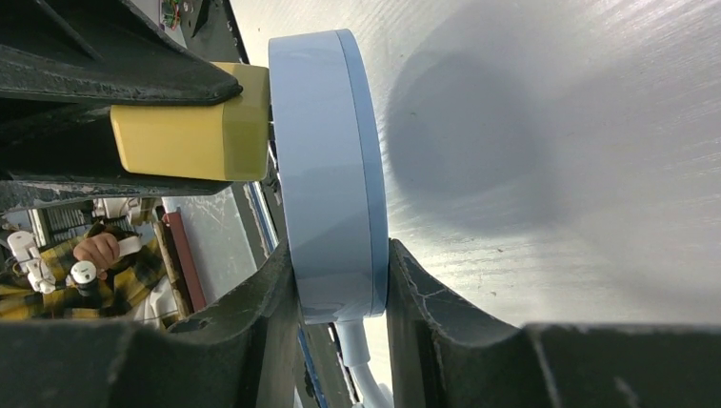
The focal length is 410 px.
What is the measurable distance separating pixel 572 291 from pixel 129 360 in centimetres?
14.6

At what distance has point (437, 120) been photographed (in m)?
0.177

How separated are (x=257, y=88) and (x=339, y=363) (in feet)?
0.809

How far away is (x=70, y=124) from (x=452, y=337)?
5.80 inches

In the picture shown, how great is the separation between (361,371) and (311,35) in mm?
123

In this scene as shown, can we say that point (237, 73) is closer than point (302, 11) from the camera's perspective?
Yes

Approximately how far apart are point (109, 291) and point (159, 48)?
1085 millimetres

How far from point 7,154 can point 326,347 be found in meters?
0.256

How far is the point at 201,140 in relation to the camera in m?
0.120

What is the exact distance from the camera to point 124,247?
1004 millimetres

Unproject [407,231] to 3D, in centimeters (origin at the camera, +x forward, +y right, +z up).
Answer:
(21.1, 2.4, -1.4)

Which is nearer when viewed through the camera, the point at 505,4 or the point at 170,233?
the point at 505,4

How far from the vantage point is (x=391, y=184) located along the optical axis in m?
0.213

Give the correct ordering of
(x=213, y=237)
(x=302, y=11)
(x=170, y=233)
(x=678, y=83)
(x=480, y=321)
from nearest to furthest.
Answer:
(x=480, y=321) → (x=678, y=83) → (x=302, y=11) → (x=213, y=237) → (x=170, y=233)

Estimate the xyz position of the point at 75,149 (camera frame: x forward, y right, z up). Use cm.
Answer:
(13.1, -9.3, 1.8)

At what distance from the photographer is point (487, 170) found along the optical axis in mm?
162

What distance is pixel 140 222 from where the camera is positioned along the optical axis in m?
1.033

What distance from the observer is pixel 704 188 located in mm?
109

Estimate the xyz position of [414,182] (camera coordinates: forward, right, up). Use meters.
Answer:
(0.198, 0.026, 0.010)

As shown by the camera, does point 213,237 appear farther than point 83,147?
Yes

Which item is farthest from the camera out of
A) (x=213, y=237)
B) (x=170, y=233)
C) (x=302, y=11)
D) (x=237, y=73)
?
(x=170, y=233)

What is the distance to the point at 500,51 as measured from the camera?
14.5 centimetres

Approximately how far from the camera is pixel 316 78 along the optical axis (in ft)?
0.374
